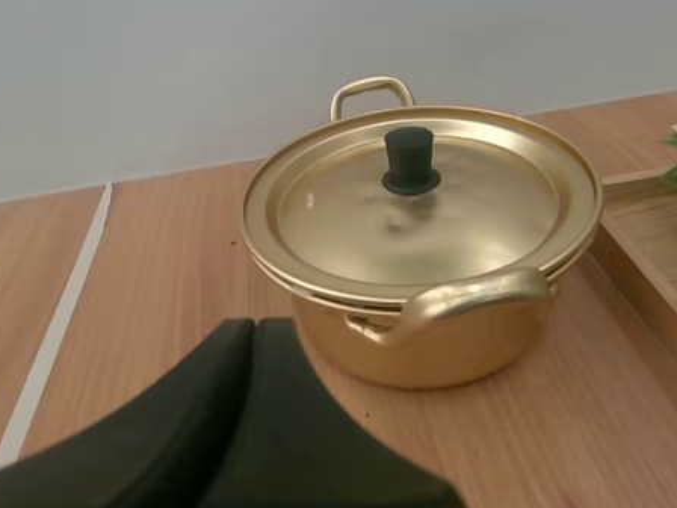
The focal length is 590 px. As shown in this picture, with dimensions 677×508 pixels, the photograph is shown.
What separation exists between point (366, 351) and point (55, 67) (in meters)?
0.335

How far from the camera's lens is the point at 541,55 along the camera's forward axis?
47.0cm

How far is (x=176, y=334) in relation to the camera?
338 millimetres

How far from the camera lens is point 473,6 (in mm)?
440

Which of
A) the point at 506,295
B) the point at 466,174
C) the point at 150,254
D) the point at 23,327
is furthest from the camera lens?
the point at 150,254

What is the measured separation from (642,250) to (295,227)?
0.665ft

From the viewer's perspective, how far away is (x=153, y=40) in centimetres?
42.5

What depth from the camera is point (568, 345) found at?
11.77 inches

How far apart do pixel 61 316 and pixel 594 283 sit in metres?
0.317

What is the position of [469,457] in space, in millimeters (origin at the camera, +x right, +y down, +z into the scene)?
(55, 86, 255)

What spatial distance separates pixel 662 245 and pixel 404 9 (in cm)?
24.5

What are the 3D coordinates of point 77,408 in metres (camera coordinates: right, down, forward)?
(-0.132, 0.078, 0.299)

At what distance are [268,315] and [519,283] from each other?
179 millimetres

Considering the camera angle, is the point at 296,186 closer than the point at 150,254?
Yes

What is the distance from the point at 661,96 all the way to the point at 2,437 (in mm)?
544

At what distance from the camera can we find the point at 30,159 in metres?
0.472

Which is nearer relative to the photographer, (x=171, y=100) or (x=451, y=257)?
(x=451, y=257)

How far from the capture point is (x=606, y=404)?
0.269m

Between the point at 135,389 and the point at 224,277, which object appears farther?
the point at 224,277

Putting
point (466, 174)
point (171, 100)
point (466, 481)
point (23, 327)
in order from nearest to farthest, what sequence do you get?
1. point (466, 481)
2. point (466, 174)
3. point (23, 327)
4. point (171, 100)

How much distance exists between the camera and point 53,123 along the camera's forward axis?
455 mm

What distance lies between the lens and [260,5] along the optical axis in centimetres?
41.9

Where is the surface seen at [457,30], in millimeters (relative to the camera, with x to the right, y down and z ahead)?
(93, -174, 449)
